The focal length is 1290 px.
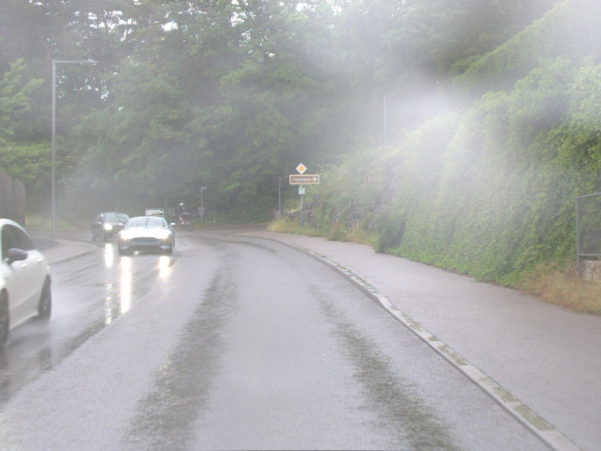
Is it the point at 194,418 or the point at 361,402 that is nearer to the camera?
the point at 194,418

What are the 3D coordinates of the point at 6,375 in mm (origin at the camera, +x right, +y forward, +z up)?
(-3143, 13764, -1589)

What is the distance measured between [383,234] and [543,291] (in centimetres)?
2469

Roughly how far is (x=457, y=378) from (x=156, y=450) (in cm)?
396

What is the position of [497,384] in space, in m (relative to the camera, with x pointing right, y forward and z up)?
(1.65, 10.82, -1.33)

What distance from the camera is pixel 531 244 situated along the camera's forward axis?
71.7ft

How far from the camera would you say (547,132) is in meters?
22.6

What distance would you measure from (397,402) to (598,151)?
1052cm

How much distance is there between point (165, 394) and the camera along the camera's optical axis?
34.9 ft

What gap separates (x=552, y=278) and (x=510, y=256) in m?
3.03

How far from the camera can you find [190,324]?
16.8 meters

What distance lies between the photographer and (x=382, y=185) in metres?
45.4

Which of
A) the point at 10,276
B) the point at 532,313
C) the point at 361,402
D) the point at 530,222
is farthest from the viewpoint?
the point at 530,222

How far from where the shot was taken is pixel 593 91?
827 inches

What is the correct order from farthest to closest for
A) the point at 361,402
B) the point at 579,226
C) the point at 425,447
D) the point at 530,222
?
the point at 530,222 → the point at 579,226 → the point at 361,402 → the point at 425,447

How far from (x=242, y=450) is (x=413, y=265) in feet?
68.0

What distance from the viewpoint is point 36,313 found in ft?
49.6

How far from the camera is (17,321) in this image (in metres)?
14.1

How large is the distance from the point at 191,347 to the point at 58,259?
3554 mm

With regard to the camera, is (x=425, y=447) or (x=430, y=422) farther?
(x=430, y=422)

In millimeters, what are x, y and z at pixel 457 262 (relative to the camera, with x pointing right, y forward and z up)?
(3298, 27036, -763)

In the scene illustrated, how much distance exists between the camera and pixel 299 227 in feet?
221

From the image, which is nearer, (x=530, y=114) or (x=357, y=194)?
(x=530, y=114)
